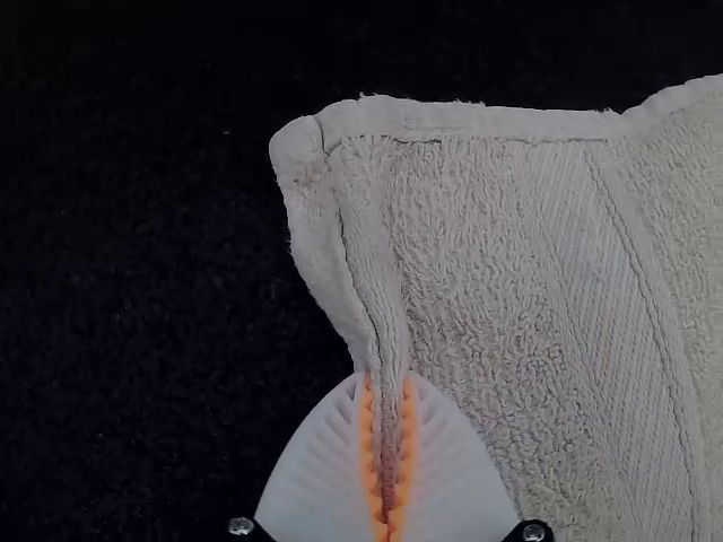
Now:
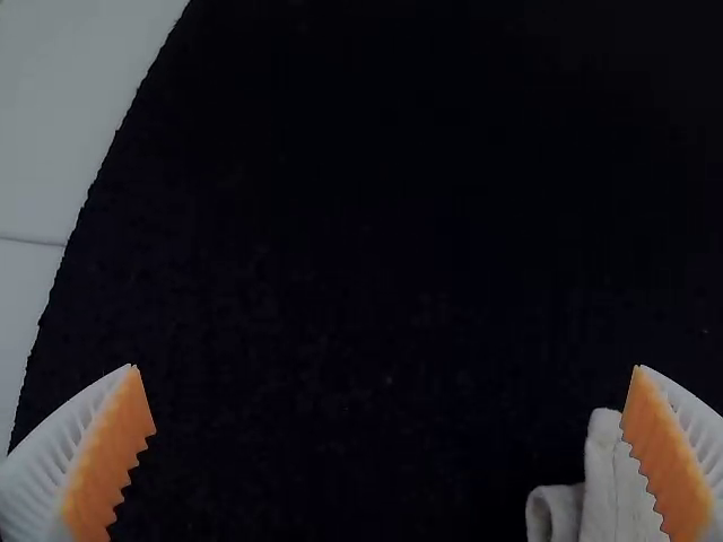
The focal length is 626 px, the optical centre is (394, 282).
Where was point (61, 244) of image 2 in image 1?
out of view
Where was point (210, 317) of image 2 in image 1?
out of view
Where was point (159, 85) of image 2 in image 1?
out of view
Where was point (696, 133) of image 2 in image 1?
out of view
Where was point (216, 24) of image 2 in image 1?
out of view
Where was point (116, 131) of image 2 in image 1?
out of view
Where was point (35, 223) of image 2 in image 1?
out of view
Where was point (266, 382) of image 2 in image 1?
out of view
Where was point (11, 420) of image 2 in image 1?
out of view
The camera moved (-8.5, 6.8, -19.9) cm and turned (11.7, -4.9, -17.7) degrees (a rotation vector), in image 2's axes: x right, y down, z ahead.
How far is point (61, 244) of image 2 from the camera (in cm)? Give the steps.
In image 1: out of view, so can't triangulate
Depth ≈ 26.8 cm
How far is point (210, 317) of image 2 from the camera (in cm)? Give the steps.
In image 1: out of view, so can't triangulate
Depth ≈ 25.0 cm
